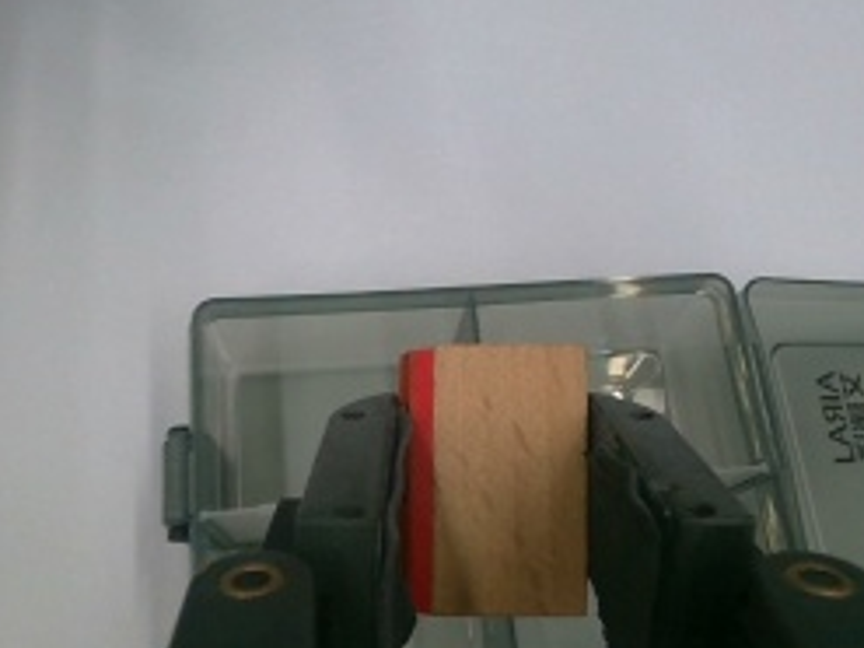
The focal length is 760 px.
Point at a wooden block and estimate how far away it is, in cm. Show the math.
Location: (494, 397)
Endpoints: (494, 348), (494, 614)
Size in pixels = 614 - 348 = 266 px
True size ~ 3.0 cm
Depth = focal length * true size / size in pixels = 760 * 3.0 / 266 = 8.6 cm
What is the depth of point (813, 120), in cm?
25.6
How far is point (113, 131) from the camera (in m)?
0.232
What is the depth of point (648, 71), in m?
0.256
